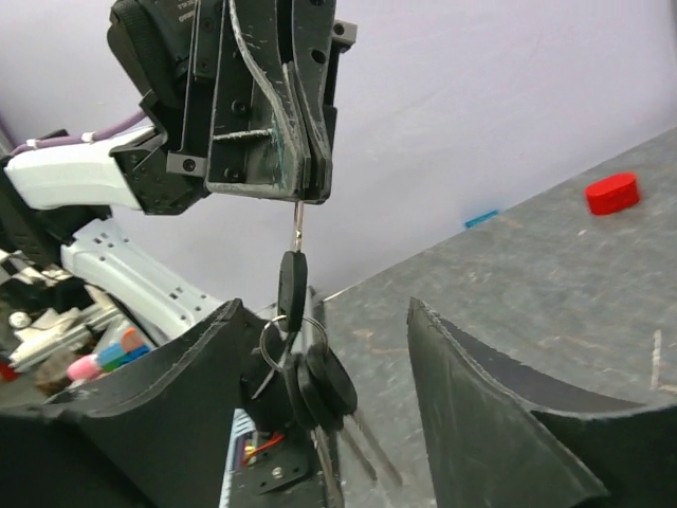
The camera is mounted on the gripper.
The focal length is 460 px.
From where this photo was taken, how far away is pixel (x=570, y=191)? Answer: 69.5 centimeters
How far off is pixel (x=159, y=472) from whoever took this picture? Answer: 7.2 centimeters
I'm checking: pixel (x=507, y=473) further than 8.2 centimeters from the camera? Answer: no
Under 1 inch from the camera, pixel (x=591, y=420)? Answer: no
